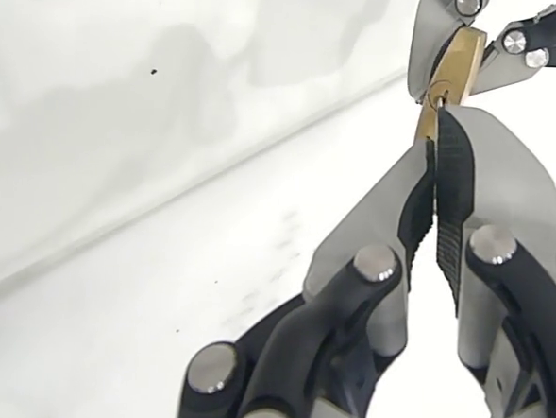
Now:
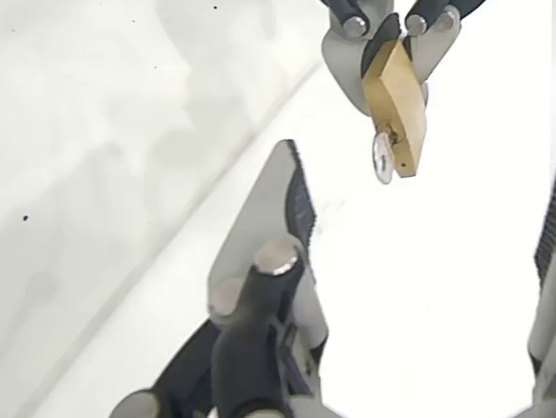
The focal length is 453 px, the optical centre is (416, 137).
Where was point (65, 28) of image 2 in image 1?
out of view
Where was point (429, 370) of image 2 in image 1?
[401, 380]
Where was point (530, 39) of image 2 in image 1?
out of view
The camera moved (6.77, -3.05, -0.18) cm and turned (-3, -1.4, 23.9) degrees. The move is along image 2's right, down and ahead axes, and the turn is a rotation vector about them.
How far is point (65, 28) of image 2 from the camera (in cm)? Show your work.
Match in image 1: out of view, so can't triangulate
Estimated depth ≈ 20.8 cm
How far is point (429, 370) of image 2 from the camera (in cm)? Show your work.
Match in image 1: (401, 380)
Lens distortion: too large to triangulate
Estimated depth ≈ 39.6 cm
